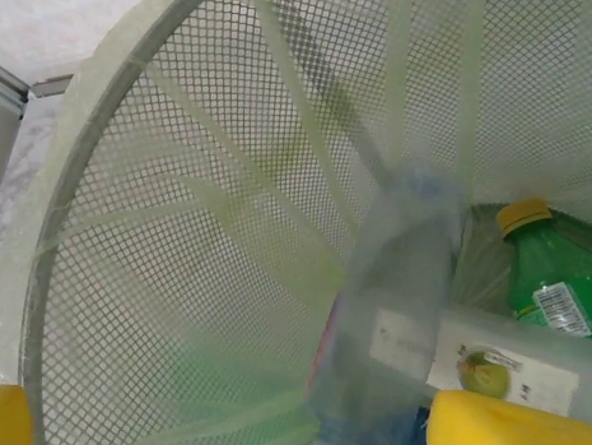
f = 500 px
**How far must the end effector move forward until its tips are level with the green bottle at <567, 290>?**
The green bottle at <567, 290> lies ahead of the gripper tips, along the gripper axis, by 7.0 inches.

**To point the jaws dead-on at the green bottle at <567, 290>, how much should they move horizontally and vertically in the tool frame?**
In the tool frame, pointing the fingers straight at the green bottle at <567, 290> calls for a shift of 7.7 inches right and 3.3 inches down.

